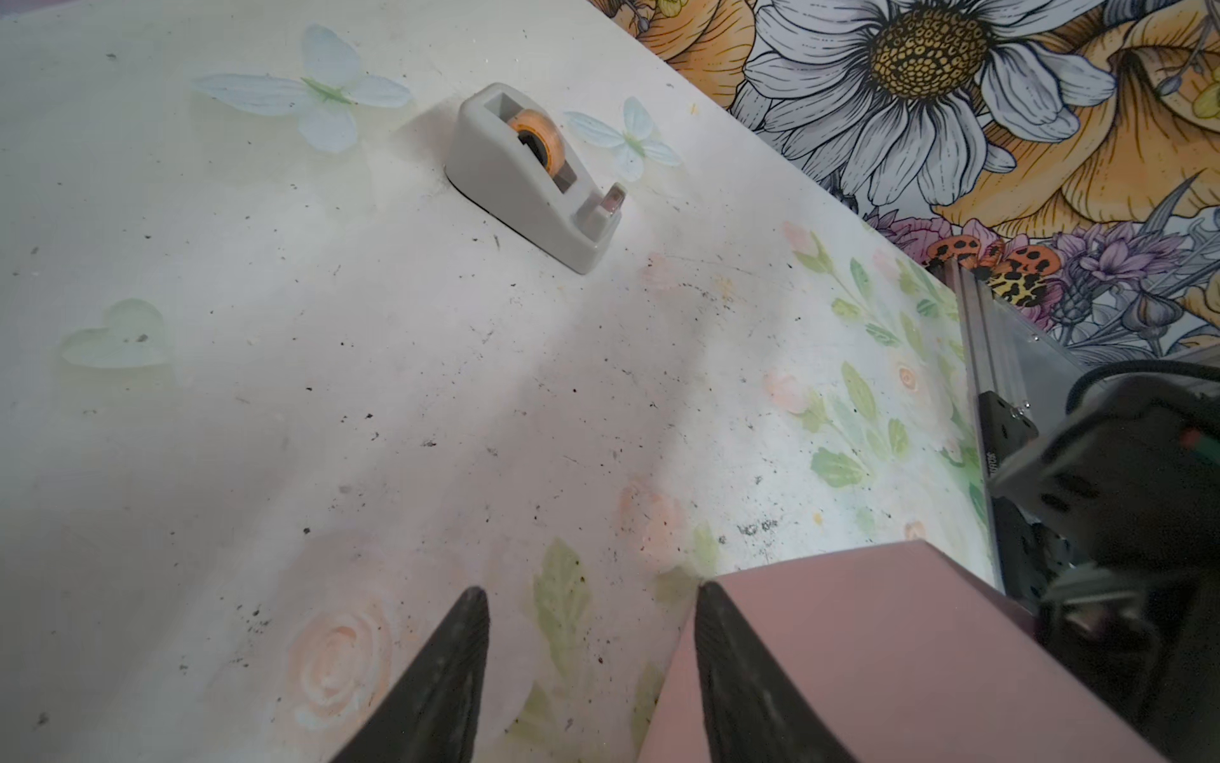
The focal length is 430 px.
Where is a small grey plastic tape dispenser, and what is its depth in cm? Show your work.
Location: (556, 208)
Endpoints: (503, 221), (561, 137)
Size in pixels = √((561 − 503)² + (221 − 137)²) = 102 px
True size ≈ 6.2 cm
Distance = focal length × true size / size in pixels = 430 × 6.2 / 102 = 26.1 cm
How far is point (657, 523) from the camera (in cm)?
24.2
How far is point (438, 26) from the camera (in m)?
0.358
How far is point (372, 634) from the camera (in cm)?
17.3
